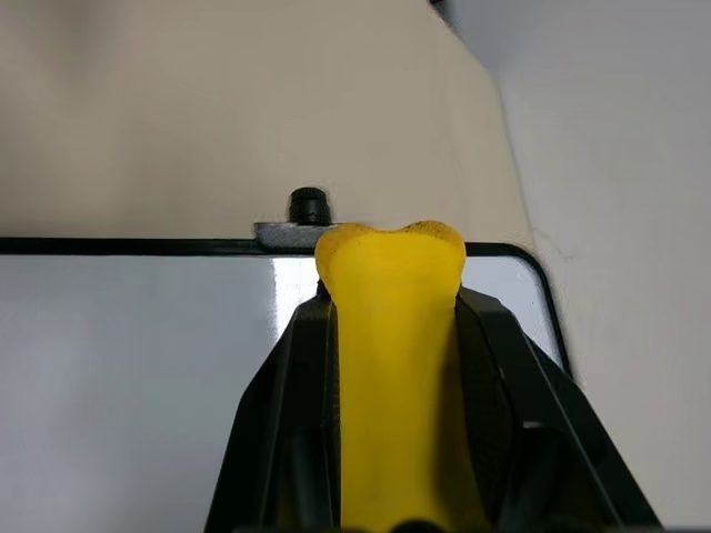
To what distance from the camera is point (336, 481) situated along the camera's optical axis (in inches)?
2.61

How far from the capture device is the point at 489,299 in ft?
0.308

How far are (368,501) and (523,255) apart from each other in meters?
0.116

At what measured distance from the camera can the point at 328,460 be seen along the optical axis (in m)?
0.063

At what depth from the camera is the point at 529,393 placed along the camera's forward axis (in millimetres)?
65

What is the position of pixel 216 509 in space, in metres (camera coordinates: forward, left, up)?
(0.056, 0.017, -0.032)

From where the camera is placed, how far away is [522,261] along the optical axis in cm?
16.1

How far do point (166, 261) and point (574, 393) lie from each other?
9.1 cm

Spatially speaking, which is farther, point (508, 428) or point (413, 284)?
point (413, 284)

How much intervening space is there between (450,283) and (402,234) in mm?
15

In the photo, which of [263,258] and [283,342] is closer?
[283,342]

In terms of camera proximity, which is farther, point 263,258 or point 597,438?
point 263,258

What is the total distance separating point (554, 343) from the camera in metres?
0.146

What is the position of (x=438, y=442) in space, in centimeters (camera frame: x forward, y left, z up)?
(8.2, -1.7, -3.3)

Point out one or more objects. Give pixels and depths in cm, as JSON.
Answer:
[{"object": "eraser", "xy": [389, 378], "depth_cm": 8.5}]

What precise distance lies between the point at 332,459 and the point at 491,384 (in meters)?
0.028

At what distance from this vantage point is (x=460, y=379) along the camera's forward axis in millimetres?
87

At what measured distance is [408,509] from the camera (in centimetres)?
7.8
